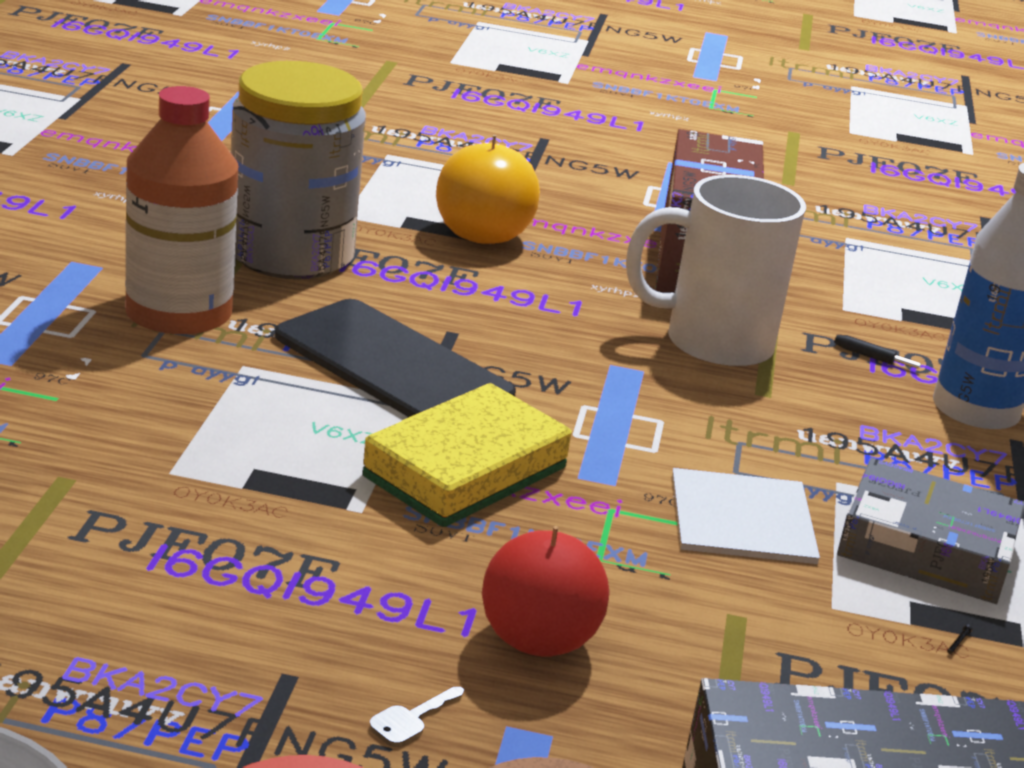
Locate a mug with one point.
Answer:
(727, 267)

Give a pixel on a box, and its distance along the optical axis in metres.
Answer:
(931, 530), 0.939 metres

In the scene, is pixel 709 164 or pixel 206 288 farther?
pixel 709 164

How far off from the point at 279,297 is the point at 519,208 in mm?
187

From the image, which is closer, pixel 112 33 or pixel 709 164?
pixel 709 164

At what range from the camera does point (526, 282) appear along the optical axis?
1.207m

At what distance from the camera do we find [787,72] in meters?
1.666

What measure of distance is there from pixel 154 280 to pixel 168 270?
1.2 cm

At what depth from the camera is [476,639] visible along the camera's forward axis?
85.6 centimetres

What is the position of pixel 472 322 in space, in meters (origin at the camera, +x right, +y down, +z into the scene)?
(-0.026, -0.040, 1.146)

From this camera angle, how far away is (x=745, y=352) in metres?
1.133

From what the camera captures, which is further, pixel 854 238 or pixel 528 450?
pixel 854 238

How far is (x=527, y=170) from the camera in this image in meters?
1.228

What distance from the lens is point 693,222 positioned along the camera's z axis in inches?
43.87

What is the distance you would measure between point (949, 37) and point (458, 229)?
81.7 cm

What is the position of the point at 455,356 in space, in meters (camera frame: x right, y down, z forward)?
(-0.035, -0.017, 1.086)

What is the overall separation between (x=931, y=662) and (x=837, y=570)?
82 millimetres

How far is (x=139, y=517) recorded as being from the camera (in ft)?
2.992

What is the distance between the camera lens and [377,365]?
1.065 m
